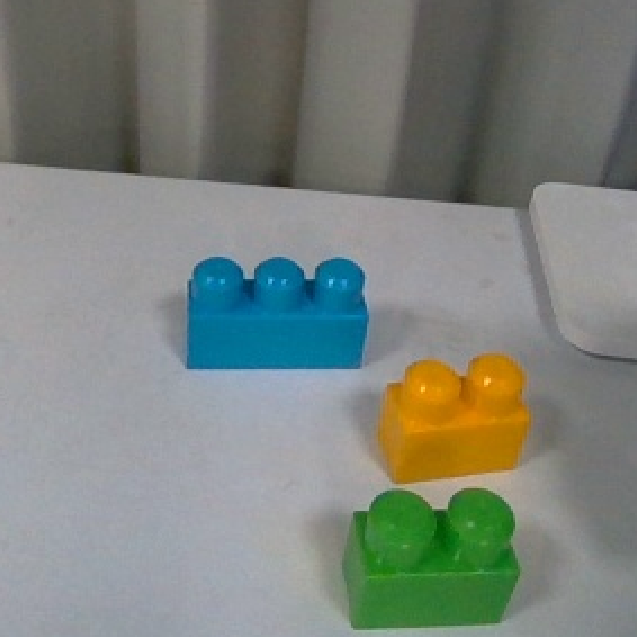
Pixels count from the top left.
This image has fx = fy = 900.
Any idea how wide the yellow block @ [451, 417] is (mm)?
72 mm.

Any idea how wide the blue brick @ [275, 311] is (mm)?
64 mm.

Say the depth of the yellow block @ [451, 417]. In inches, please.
16.5 in.

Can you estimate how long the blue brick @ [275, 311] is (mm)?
96 mm.

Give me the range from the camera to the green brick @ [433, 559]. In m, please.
0.359 m.

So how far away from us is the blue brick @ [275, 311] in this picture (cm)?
47.8 cm.

